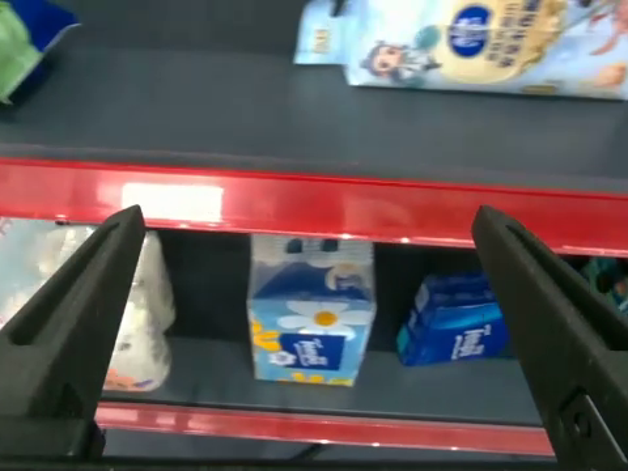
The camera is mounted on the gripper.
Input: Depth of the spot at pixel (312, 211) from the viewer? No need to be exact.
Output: Roughly 25 centimeters
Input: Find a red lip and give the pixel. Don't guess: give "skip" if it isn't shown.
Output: (380, 202)
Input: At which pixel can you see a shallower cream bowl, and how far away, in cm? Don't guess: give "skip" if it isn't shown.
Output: skip
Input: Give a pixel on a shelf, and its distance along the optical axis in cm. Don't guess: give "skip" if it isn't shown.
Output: (183, 132), 26 centimeters
